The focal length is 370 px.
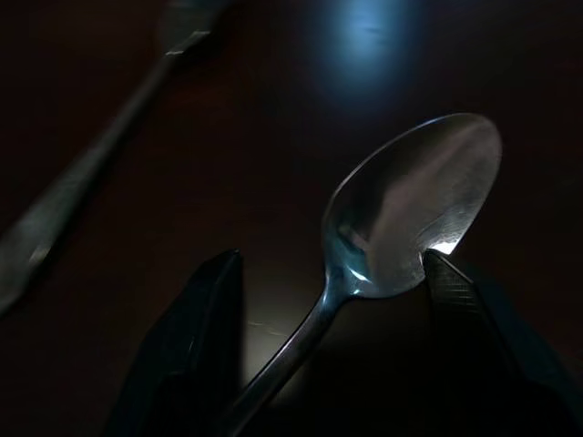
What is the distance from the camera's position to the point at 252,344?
0.321ft

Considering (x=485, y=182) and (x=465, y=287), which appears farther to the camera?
(x=485, y=182)

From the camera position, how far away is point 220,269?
0.289 ft

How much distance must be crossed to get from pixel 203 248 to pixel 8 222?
2.43 inches

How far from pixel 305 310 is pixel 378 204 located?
3.7cm

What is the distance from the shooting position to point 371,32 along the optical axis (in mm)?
158

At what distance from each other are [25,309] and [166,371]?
63 millimetres

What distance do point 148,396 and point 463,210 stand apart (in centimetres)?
9.4

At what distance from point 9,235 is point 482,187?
5.53 inches

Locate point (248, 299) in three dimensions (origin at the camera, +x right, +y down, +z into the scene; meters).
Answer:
(-0.013, 0.024, 0.105)

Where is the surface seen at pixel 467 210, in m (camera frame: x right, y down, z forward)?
(0.051, -0.001, 0.109)

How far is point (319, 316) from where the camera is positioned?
0.098 metres

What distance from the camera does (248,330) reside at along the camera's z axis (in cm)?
10.0

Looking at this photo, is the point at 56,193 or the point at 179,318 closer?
the point at 179,318

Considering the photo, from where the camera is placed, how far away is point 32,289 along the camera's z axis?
0.338 ft

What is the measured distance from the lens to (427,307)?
4.00 inches

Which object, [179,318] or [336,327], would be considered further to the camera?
[336,327]

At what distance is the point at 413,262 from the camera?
0.345 ft

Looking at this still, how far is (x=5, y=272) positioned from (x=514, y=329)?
0.126 meters

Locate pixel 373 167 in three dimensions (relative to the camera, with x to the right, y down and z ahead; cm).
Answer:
(2.4, -1.4, 11.1)

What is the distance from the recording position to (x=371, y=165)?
11.2 centimetres
